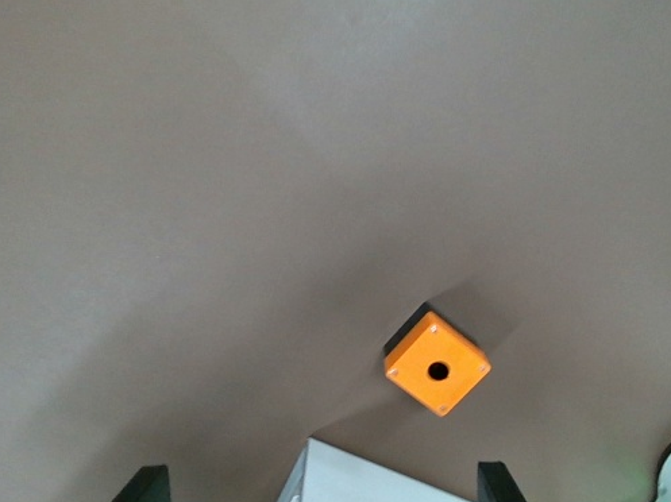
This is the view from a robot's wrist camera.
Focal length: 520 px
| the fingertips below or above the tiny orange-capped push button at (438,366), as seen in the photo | below |
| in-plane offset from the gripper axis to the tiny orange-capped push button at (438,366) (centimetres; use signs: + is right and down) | (+9.4, +6.6) |
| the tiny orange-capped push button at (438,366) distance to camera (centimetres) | 52.2 |
